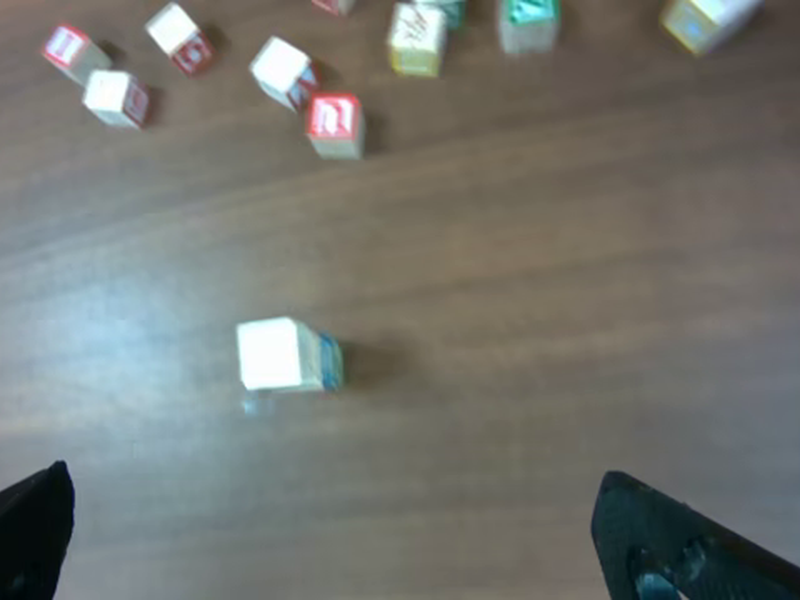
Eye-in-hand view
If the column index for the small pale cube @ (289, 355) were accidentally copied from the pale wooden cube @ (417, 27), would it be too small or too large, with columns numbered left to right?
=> Too large.
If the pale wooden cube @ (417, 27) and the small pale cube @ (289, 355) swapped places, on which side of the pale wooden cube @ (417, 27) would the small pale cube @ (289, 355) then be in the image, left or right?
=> Right.
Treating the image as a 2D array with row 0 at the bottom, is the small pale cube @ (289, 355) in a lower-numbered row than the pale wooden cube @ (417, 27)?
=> Yes.
